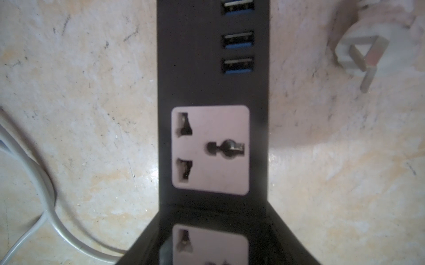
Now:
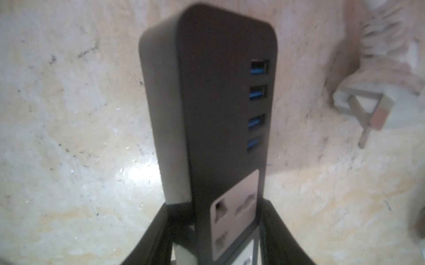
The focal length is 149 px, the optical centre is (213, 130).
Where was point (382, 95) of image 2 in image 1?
[376, 37]
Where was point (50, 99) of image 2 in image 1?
[103, 76]
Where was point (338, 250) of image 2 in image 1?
[359, 221]
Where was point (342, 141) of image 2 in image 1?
[351, 98]
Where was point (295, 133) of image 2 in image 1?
[303, 93]
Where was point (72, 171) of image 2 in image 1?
[116, 137]
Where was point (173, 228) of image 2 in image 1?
moved
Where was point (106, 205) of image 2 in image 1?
[141, 167]
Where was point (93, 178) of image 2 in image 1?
[131, 142]
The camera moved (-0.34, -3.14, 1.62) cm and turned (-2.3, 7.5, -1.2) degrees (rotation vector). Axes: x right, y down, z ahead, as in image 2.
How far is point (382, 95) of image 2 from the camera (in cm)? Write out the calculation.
In image 1: (376, 37)
Lens distortion: small, but non-square pixels can throw off triangulation
Depth by eye ≈ 7.0 cm
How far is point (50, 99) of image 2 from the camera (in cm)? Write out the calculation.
In image 1: (103, 76)
Lens distortion: small
Corrected for the turn = (103, 76) rotated by (2.3, -7.5, 1.2) degrees = (69, 59)
Shift in y = 59 − 99 = -40 px
Pixels from centre = 59 − 130 = -71 px
Depth = (focal length × move down − pixels from centre × move ahead) ÷ shift = (149 × (-3.14) − (-71) × 1.62) ÷ (-40) = (-467.86 − (-115.02)) ÷ (-40) = -352.84 ÷ (-40) = 8.8 cm
